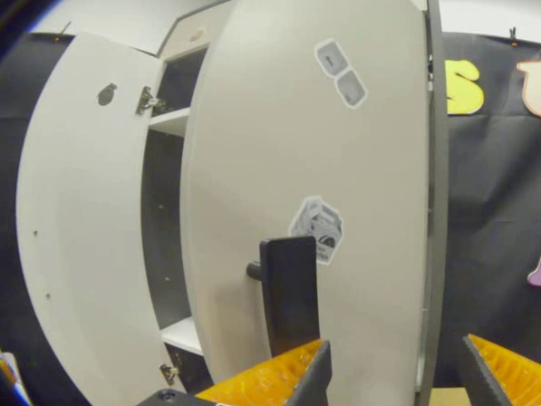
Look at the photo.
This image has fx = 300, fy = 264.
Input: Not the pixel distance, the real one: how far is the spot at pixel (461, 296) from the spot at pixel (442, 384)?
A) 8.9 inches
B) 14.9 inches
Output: B
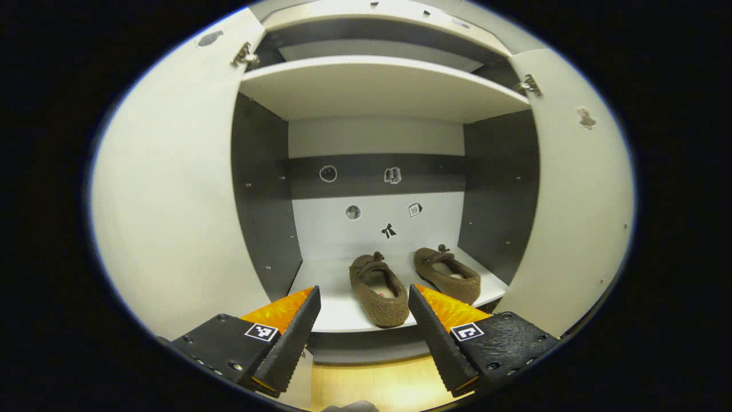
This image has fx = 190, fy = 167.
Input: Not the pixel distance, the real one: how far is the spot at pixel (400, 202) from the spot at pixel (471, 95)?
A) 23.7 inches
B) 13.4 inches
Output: B
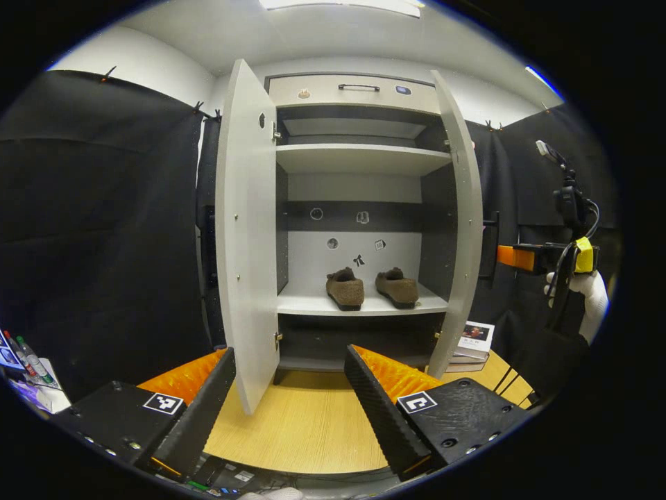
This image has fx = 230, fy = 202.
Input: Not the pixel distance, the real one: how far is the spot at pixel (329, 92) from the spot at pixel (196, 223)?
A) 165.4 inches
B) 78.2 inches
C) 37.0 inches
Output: C
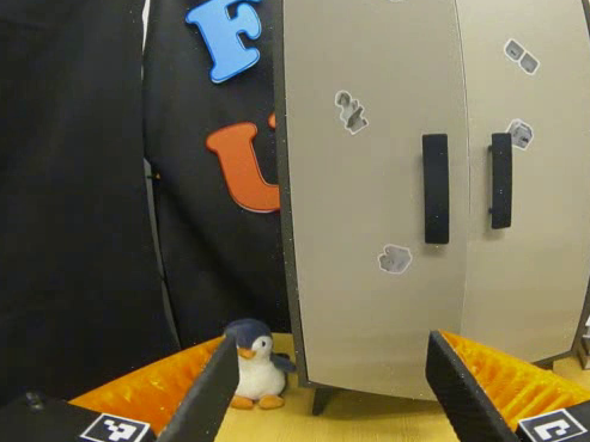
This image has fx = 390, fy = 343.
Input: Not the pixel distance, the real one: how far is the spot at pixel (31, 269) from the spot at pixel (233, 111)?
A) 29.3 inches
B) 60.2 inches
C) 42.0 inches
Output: A
